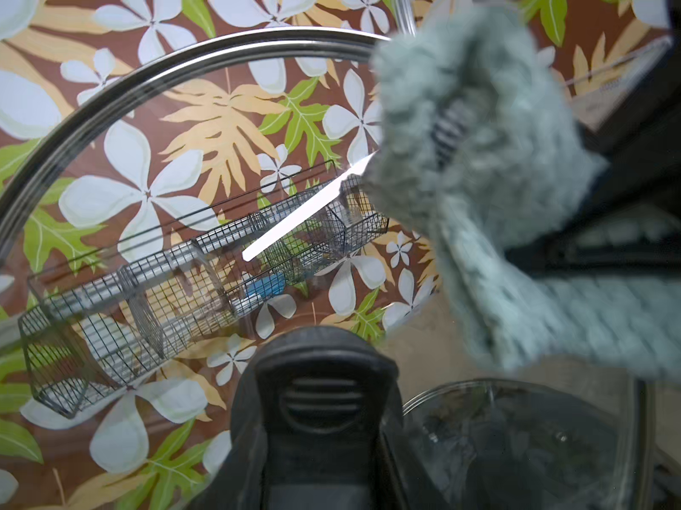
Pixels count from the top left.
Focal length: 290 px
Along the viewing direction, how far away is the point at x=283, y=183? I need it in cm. 61.1cm.
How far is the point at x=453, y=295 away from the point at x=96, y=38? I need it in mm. approx 623mm
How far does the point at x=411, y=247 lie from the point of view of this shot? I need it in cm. That's 85.2cm.
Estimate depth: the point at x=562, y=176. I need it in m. About 0.075m from the camera.
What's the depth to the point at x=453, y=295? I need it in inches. Around 3.2in.
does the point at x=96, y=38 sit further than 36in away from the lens no
